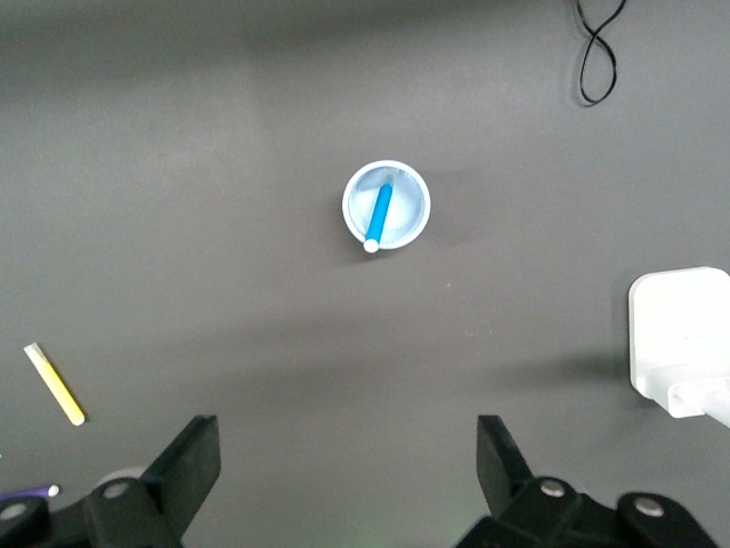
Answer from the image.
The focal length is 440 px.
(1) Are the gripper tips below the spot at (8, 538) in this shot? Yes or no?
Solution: No.
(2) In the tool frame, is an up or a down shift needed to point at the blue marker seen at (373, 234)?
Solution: Up.
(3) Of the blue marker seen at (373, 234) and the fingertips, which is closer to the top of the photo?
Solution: The blue marker seen at (373, 234).
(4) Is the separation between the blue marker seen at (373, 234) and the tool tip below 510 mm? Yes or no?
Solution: Yes.
